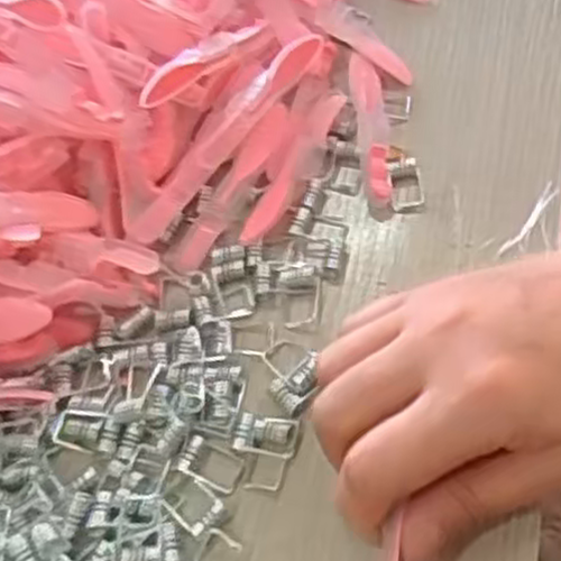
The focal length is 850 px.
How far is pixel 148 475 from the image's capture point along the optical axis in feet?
1.041

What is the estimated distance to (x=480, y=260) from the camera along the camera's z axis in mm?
338

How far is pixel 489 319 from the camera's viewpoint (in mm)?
258

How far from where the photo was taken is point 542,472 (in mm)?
257

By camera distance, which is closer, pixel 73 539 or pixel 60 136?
pixel 73 539

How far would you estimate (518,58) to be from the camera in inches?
14.97

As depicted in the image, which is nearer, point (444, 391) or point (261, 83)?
point (444, 391)

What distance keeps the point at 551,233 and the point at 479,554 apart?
0.129 meters

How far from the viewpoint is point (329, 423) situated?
0.271 metres

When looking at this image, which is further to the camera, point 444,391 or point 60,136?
point 60,136

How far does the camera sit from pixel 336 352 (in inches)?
11.24

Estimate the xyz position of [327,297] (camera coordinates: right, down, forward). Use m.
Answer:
(0.019, 0.006, 0.337)

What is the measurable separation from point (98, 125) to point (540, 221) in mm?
182

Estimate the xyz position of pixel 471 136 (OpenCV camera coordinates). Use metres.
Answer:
(0.085, -0.064, 0.366)

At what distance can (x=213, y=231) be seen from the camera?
14.23 inches

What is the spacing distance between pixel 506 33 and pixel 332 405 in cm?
21.5

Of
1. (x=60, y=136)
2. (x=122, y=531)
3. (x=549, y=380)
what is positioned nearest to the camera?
(x=549, y=380)

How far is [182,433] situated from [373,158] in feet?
0.430

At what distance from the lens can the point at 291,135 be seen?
1.185ft

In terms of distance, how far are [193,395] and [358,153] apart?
12.3 cm

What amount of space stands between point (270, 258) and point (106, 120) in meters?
0.085

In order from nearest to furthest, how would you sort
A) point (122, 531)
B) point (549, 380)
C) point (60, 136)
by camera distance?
point (549, 380)
point (122, 531)
point (60, 136)

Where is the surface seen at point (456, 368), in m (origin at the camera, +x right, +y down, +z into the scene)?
(0.052, 0.025, 0.251)
